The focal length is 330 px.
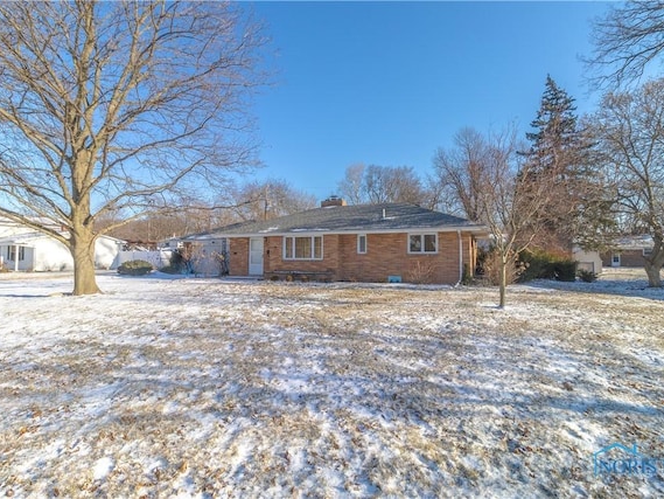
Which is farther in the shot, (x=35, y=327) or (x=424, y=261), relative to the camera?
(x=424, y=261)

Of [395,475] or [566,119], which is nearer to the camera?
[395,475]

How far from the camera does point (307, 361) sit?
4.58m

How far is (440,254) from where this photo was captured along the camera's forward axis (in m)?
14.4

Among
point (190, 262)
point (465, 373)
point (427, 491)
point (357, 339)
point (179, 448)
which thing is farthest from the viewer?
point (190, 262)

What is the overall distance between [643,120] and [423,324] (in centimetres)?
1505

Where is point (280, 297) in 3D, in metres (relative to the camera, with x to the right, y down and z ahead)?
(-1.56, 1.47, 10.36)

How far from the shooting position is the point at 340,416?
320 centimetres

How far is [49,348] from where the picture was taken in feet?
17.7

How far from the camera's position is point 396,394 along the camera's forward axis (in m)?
3.62

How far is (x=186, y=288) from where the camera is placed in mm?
13305

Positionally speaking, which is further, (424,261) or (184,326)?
(424,261)

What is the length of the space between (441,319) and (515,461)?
440 cm

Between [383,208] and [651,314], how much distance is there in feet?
39.9

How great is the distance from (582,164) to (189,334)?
18398 mm

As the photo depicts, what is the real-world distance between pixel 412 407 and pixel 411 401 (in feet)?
0.39

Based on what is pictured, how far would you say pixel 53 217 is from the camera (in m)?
10.7

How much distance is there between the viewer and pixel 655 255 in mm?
14756

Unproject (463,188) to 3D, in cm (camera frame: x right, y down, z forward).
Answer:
(1064, -488, 2647)

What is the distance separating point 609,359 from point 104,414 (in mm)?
6332

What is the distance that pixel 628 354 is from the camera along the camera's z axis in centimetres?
482

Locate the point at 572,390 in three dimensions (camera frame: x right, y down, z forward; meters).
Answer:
(2.72, 1.60, 3.68)

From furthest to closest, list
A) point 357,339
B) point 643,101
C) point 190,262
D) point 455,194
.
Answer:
point 455,194 > point 190,262 > point 643,101 > point 357,339
